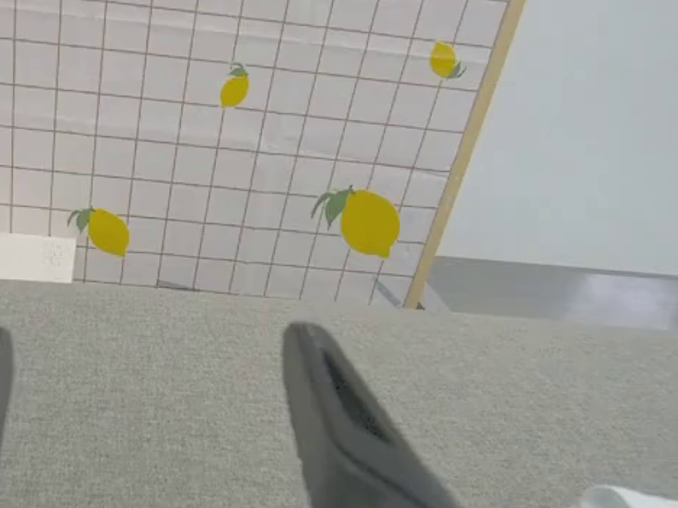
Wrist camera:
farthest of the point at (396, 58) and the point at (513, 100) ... point at (513, 100)
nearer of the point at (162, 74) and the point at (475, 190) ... point at (162, 74)
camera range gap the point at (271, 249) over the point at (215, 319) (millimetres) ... 582
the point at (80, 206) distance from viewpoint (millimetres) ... 865
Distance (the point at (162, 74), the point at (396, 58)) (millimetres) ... 269
